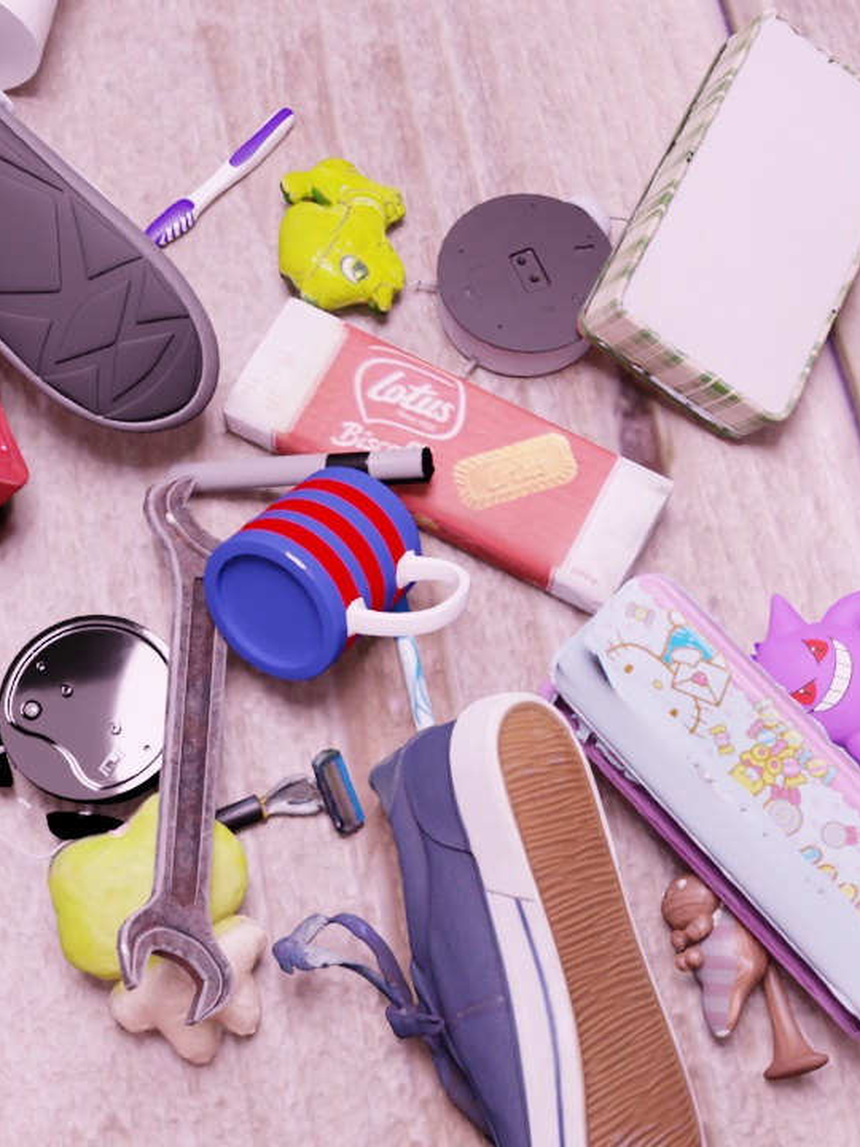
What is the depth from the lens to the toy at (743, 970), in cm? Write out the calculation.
Edge pixels: (677, 874), (792, 1078)
Physical span across the view ≈ 10.5 cm
Apparent span = √((792 − 677)² + (1078 − 874)²) = 234 px
Focal length ≈ 1460 px
Distance from the camera = focal length × physical span / apparent span = 1460 × 10.5 / 234 = 65.5 cm
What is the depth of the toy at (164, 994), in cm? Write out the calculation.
Edge pixels: (156, 796), (157, 1032)
Physical span across the view ≈ 10.6 cm
Apparent span = √((157 − 156)² + (1032 − 796)²) = 236 px
Distance from the camera = focal length × physical span / apparent span = 1460 × 10.6 / 236 = 65.6 cm
